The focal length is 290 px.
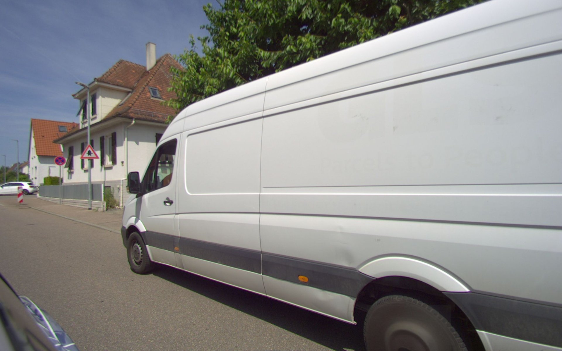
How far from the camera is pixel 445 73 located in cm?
192

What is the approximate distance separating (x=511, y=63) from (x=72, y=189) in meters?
21.1

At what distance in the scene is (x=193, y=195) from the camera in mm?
3618

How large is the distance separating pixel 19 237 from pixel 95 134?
11.4 meters

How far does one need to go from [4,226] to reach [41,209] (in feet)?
23.9

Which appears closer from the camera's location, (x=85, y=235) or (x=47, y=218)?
(x=85, y=235)

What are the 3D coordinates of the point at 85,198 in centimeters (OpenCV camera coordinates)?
(-1044, 129, 1596)

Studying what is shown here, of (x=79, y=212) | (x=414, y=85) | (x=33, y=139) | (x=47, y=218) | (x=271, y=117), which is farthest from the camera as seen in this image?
(x=33, y=139)

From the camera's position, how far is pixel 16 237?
26.2ft

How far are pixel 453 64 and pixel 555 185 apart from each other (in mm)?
886

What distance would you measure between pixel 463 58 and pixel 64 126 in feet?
168

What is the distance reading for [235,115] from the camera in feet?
10.7

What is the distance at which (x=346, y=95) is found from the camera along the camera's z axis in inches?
93.7

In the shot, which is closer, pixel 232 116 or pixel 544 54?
pixel 544 54

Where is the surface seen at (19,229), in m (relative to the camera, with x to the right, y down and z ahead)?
(-8.36, 1.74, 9.49)

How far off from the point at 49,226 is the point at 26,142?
41.2m

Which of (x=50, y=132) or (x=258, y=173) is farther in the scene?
(x=50, y=132)

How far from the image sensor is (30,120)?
129 ft

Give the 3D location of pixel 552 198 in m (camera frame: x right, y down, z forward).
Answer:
(1.43, 0.12, 1.52)

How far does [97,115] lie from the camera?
58.8 feet

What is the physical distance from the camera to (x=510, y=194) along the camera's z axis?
5.35 feet

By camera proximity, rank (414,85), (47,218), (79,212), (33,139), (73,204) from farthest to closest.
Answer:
1. (33,139)
2. (73,204)
3. (79,212)
4. (47,218)
5. (414,85)

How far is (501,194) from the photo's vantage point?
1656 mm
